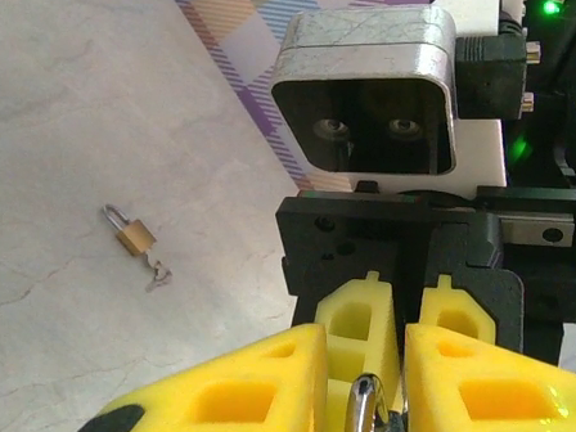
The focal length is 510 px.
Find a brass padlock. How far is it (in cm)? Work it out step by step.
Pixel: (133, 234)
Edge pixels: (108, 205), (147, 251)
Apparent size = √((147 - 108)² + (251 - 205)²) = 60 px
Real size ≈ 5.0 cm
Depth = focal length · real size / apparent size = 510 · 5.0 / 60 = 42.5 cm
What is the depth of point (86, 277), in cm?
35.1
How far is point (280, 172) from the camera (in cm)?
72.0
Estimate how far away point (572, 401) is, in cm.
6.3
